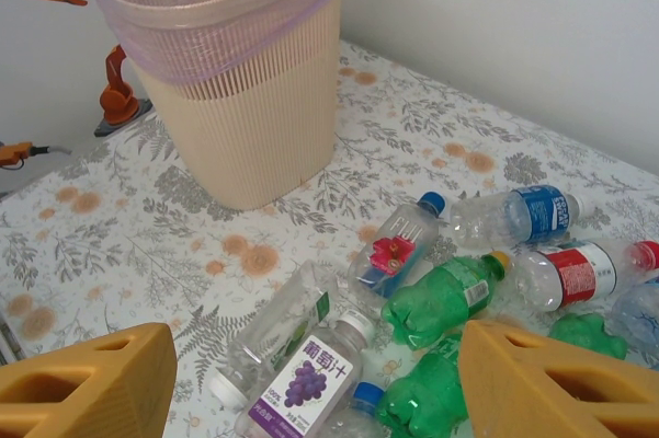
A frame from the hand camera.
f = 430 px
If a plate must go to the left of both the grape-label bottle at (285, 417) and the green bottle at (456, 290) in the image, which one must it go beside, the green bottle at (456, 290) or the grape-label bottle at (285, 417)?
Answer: the grape-label bottle
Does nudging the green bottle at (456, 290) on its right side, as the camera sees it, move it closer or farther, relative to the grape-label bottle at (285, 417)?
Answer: closer
